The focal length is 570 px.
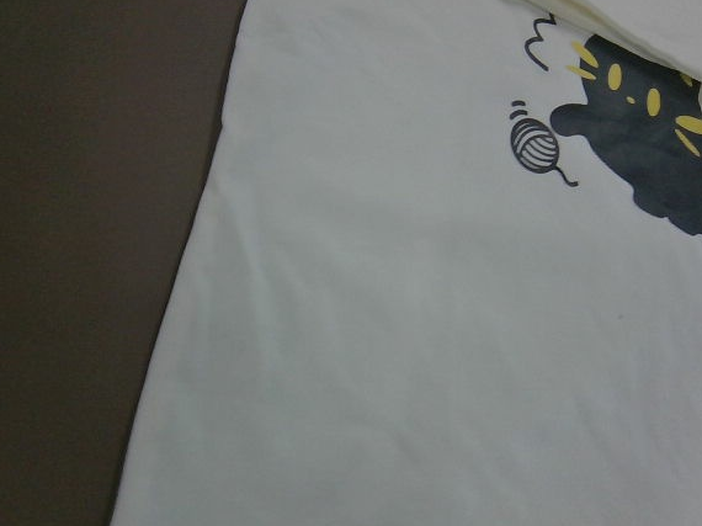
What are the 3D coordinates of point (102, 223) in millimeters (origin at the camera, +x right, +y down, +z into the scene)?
(-95, -15, 219)

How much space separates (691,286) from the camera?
324mm

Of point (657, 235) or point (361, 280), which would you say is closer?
point (361, 280)

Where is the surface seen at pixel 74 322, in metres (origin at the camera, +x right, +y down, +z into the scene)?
(-0.101, 0.022, 0.210)

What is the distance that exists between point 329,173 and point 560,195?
130 mm

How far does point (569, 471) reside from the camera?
274 mm

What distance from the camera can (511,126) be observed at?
299 millimetres

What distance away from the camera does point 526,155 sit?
0.299 meters

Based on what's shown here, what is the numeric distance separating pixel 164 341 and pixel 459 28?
0.703 ft

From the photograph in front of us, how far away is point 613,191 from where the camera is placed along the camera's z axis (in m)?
0.317

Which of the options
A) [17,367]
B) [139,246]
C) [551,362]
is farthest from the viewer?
[551,362]

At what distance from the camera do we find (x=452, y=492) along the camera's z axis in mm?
251

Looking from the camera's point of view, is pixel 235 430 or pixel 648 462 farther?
pixel 648 462

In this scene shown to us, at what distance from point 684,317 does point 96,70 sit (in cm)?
32.0

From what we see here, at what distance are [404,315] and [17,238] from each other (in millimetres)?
156

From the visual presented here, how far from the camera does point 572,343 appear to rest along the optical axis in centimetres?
28.8

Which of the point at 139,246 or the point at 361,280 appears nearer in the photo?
the point at 139,246

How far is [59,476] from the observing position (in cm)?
20.0

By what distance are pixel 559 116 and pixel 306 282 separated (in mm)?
175

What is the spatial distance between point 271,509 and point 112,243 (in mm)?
119

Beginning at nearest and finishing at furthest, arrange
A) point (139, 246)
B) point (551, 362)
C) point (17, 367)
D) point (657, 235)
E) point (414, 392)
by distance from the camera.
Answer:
1. point (17, 367)
2. point (139, 246)
3. point (414, 392)
4. point (551, 362)
5. point (657, 235)

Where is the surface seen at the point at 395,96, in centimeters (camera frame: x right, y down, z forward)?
(2.2, -8.0, 27.6)

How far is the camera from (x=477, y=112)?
0.960 ft
